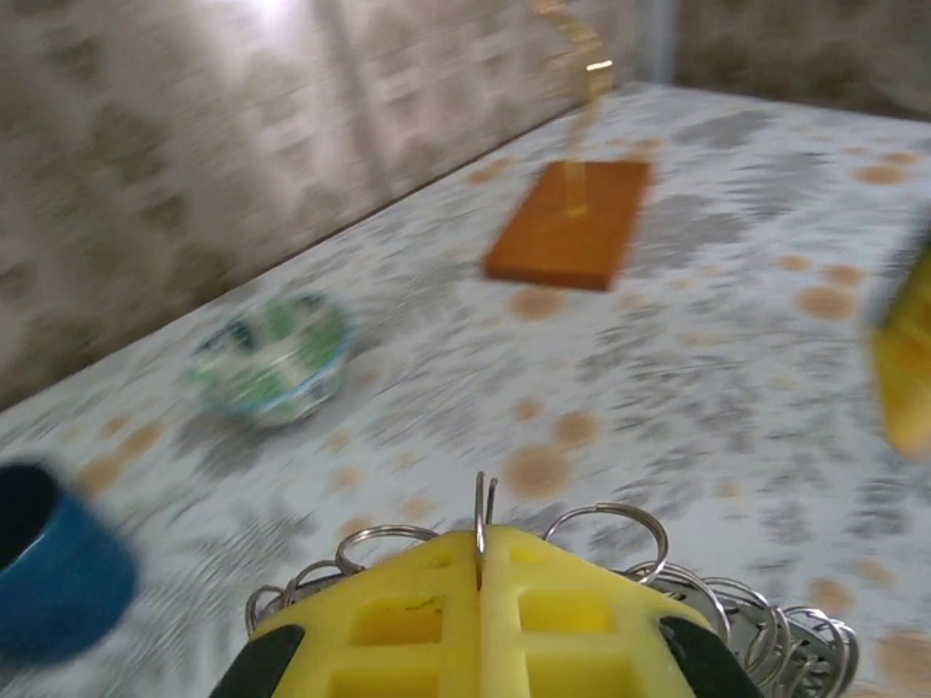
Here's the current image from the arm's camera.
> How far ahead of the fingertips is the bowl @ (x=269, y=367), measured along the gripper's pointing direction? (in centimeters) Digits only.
33.4
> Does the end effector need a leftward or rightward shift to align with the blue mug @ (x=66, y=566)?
left
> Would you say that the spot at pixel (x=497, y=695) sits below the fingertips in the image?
yes
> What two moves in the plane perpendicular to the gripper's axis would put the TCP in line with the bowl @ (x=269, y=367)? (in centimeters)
left: 16.5, then down: 14.0
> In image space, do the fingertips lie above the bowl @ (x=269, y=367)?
no
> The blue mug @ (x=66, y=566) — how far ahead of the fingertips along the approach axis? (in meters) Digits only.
0.141
